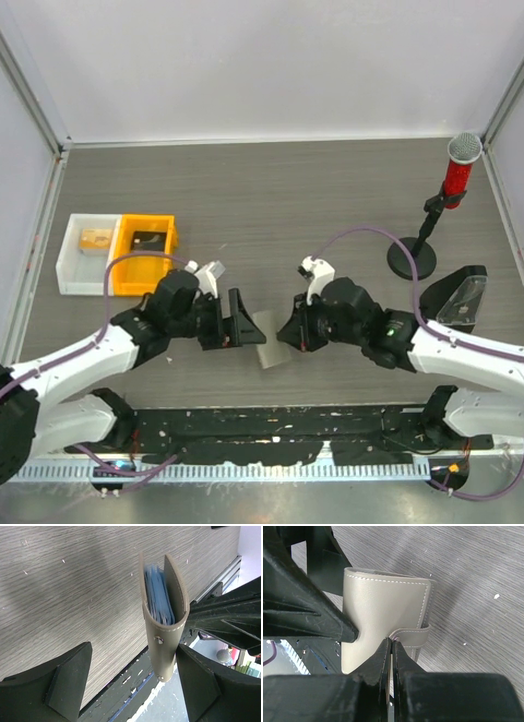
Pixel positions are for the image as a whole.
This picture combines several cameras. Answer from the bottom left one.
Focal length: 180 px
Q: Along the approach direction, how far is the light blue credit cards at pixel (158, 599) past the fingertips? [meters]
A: roughly 0.008 m
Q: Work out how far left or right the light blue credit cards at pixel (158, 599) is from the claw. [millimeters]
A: right by 18 mm
